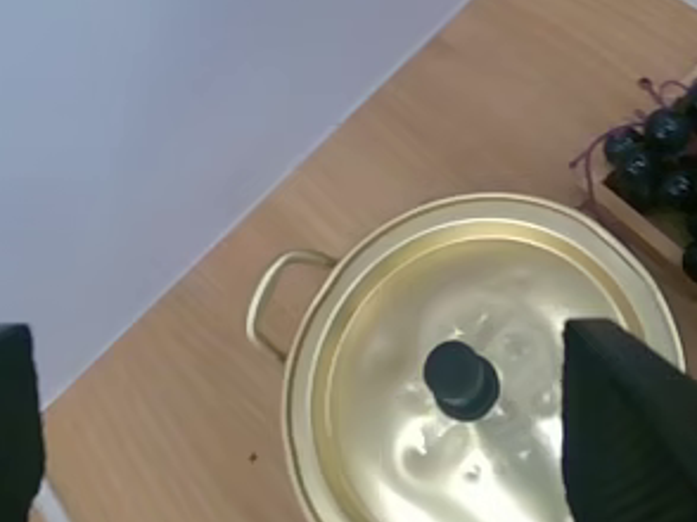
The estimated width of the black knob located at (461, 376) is 2.3 cm.
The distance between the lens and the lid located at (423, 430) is 37.4 cm.
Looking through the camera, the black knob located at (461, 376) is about 35.4 cm away.
